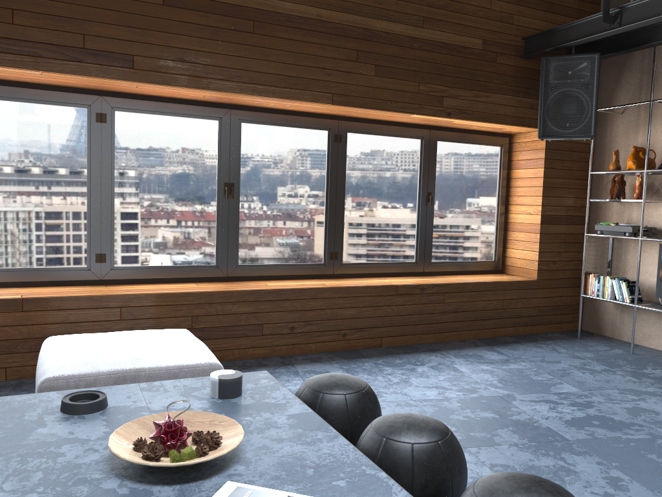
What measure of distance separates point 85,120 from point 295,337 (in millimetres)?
2233

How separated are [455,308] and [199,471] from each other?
12.5 ft

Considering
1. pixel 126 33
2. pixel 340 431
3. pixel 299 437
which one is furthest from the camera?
pixel 126 33

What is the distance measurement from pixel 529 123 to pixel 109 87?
11.9ft

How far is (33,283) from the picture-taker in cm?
409

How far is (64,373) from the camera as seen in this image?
244 cm

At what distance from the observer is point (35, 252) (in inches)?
161

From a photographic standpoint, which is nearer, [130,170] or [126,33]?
[126,33]

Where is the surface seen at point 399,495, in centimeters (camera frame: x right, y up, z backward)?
(18, -66, -153)

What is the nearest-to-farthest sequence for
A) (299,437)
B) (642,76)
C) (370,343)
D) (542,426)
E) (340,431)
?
(299,437) < (340,431) < (542,426) < (370,343) < (642,76)

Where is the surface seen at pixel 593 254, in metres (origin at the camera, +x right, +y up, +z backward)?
(2.61, -0.07, -5.72)

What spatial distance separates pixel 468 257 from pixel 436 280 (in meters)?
0.71

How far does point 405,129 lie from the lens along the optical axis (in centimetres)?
527

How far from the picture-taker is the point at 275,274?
485 cm

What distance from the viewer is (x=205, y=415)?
1.91 m

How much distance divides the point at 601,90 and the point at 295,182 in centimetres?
321

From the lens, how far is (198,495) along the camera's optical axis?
4.92 ft

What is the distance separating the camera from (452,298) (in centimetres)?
510

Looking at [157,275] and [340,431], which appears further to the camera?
[157,275]

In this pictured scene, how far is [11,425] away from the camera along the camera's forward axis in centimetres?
190

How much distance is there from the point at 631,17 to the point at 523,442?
3.23 metres

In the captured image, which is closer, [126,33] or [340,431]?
[340,431]

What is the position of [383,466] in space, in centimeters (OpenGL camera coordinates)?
(17, -71, -185)
